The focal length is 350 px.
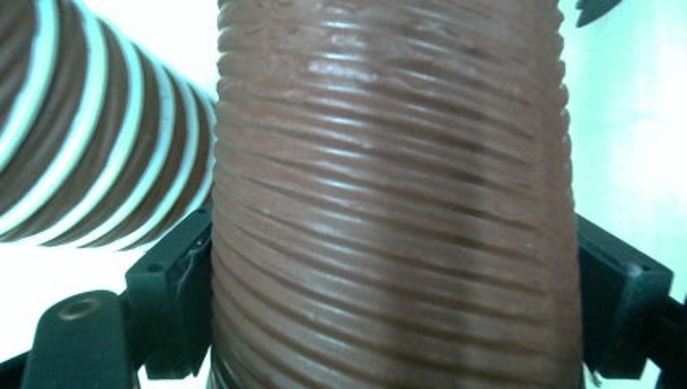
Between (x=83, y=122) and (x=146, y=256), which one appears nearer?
(x=146, y=256)

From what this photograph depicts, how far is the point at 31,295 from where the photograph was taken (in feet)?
0.635

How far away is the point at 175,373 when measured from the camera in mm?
70

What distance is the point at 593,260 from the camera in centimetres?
6.6

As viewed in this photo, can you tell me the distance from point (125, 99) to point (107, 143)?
0.050 feet

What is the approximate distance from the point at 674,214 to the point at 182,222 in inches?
6.55

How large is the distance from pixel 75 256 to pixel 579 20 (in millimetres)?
279

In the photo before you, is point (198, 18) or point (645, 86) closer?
point (645, 86)

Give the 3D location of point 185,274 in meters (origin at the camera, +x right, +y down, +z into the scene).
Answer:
(-0.030, 0.016, 0.068)

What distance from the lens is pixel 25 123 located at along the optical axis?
84 mm

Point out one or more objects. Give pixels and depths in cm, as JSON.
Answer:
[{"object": "brown cup", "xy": [389, 201], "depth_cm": 5.2}]

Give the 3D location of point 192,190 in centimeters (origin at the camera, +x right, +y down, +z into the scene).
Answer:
(-6.0, -0.1, 14.1)

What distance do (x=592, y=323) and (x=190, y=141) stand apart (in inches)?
5.36

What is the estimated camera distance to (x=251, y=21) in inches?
2.38

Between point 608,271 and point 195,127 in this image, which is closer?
point 608,271

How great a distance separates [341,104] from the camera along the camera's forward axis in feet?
0.173

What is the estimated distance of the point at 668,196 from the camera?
0.425ft

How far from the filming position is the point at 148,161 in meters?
0.119
